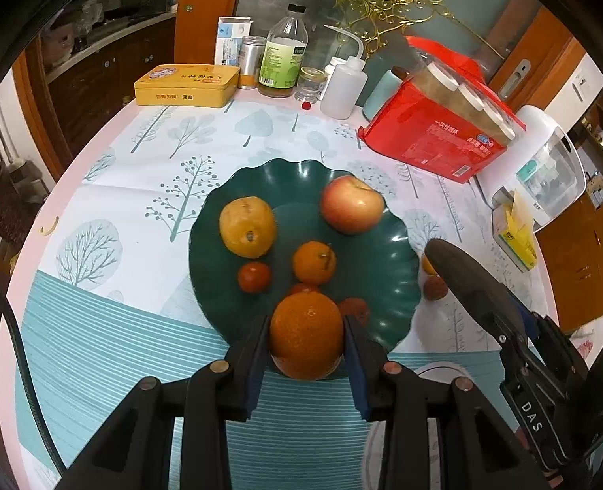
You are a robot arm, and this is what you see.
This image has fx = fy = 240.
**What is the Euclidean distance between the orange near column 306, row 334 and the spot at pixel column 403, row 384? Reply in plain English.**
4.7 centimetres

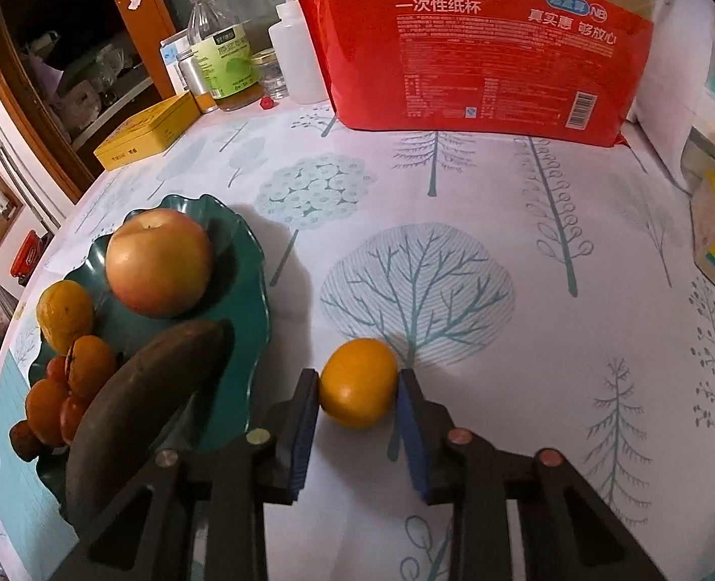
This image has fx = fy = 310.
**What is the Euclidean distance between the plate near column 250, row 293 and the small orange near column 358, row 382? Reply in plain English.**
7.4 centimetres

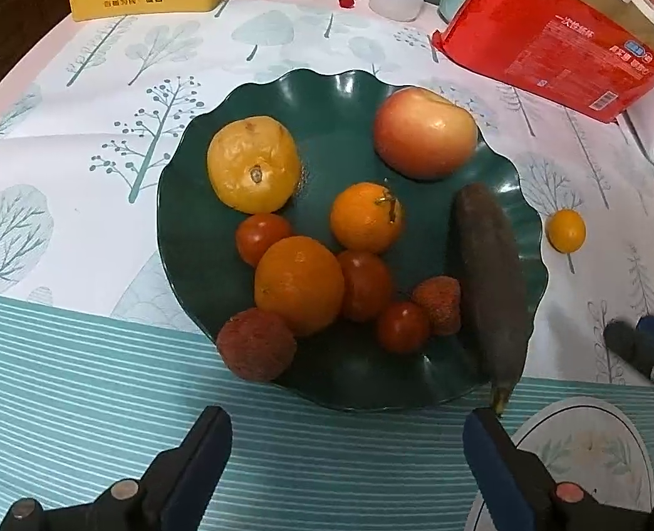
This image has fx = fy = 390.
**What is the Euclidean distance between the dark overripe banana near column 489, row 283 and the yellow citrus near column 255, row 163? Reply in plain English.**
13.2 centimetres

